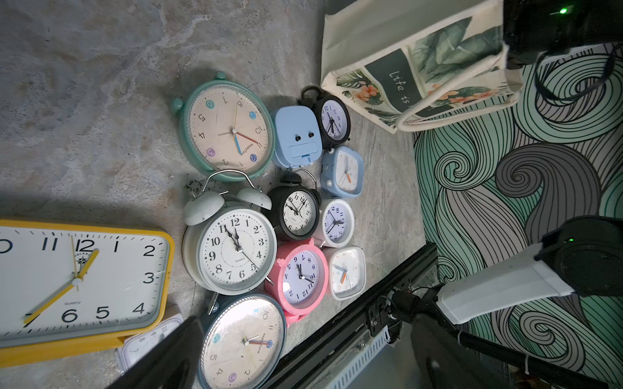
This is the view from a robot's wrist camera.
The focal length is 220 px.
If you use the canvas bag at pixel column 414, row 57 as a reference, is the white alarm clock at pixel column 230, row 241 on the left or the right in the photo?
Answer: left
does moving the canvas bag at pixel column 414, row 57 to the yellow clock at pixel column 85, row 277 mean bringing it closer to the camera or farther from the camera?
Answer: closer
Along the image's horizontal axis, which side of the jaws does the yellow clock at pixel column 85, row 277 fall on?
Answer: left
Which vertical direction in the image leads the gripper toward the canvas bag at pixel column 414, row 57?
Answer: up
Hey, if I nudge the gripper 300 millimeters forward, are the fingertips going to end up short of the white alarm clock at pixel column 230, row 241?
Answer: no
with the white alarm clock at pixel column 230, row 241 as reference, is the canvas bag at pixel column 414, row 57 up or down in the image
Answer: up
